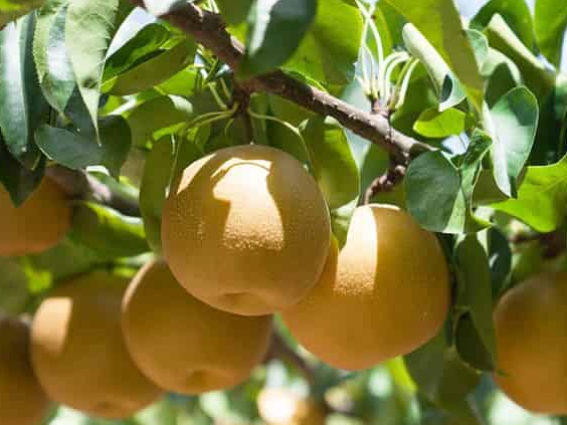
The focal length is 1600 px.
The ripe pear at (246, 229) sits 73.3 centimeters from the camera.
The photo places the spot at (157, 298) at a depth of 86.6 centimeters.
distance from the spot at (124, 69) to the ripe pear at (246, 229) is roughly 12.1 centimeters
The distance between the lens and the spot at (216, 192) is 74.2 centimeters.
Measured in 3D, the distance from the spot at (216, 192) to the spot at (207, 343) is 13.6 centimeters.
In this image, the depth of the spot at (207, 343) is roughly 85.4 centimeters.
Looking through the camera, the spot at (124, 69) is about 79.5 centimeters away.
